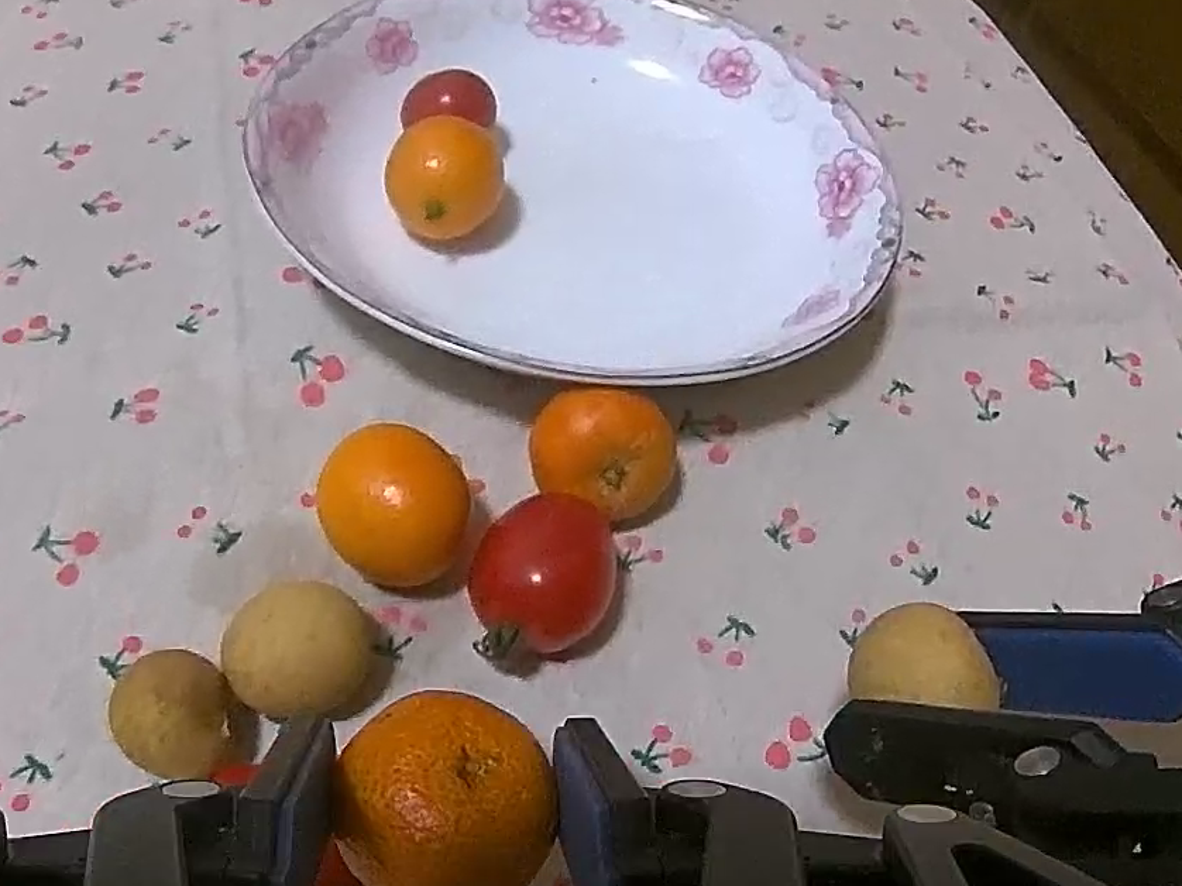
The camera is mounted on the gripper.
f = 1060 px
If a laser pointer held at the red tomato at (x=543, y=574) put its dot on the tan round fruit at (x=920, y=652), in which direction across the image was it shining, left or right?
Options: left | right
right
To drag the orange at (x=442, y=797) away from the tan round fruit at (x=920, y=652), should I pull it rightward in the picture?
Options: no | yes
no
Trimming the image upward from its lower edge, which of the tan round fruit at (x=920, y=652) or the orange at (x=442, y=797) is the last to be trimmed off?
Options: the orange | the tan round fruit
the tan round fruit
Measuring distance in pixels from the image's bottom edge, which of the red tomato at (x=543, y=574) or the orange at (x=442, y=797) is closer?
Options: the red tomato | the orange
the orange
